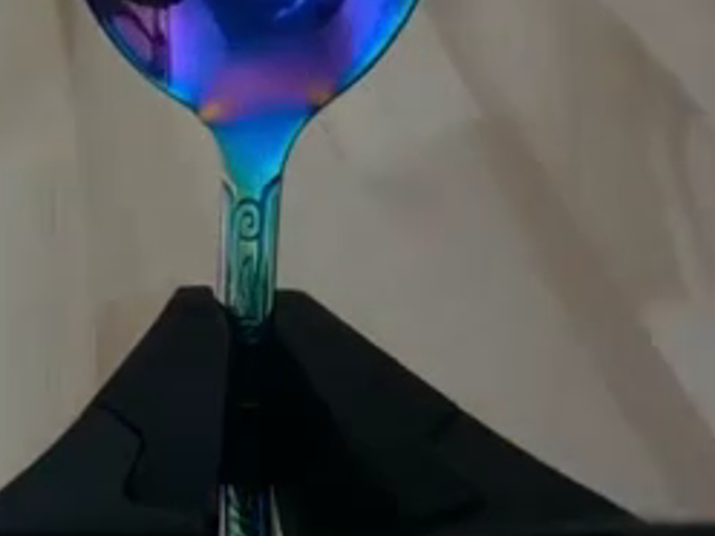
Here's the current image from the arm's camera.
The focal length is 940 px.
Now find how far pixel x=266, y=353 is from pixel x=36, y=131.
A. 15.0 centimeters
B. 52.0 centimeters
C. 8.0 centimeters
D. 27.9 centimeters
D
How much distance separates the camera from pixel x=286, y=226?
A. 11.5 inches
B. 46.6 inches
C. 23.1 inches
A
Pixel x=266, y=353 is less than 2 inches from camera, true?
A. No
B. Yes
A
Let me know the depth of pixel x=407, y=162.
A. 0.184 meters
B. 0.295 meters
B
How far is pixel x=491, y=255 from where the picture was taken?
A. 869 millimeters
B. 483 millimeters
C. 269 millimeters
C
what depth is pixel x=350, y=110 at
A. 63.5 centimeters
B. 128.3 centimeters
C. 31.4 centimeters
C
